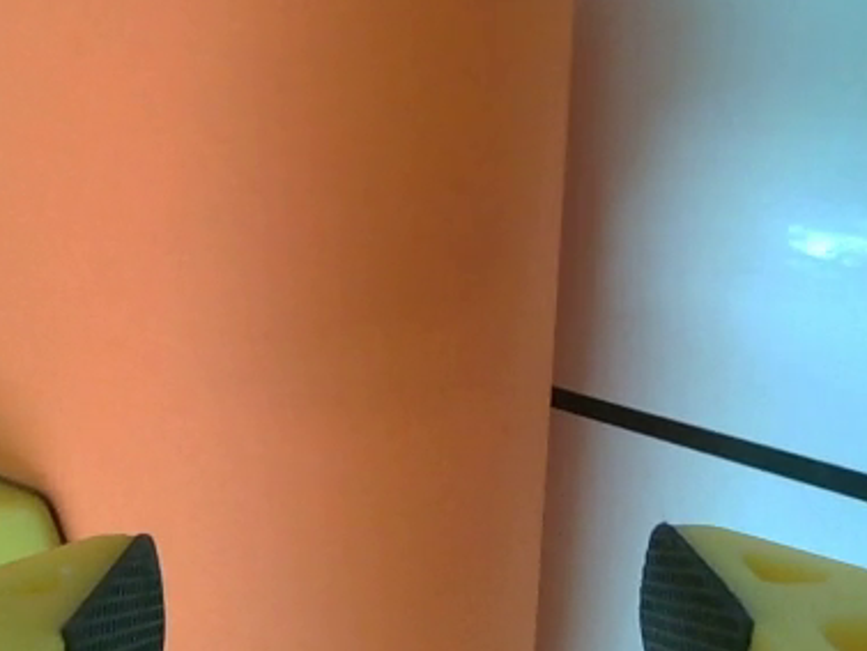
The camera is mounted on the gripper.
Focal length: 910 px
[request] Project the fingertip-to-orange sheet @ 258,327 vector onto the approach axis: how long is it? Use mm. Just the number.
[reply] 36
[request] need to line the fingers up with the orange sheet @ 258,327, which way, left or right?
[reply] left
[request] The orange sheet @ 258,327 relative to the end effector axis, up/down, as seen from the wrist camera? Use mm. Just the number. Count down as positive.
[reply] -8
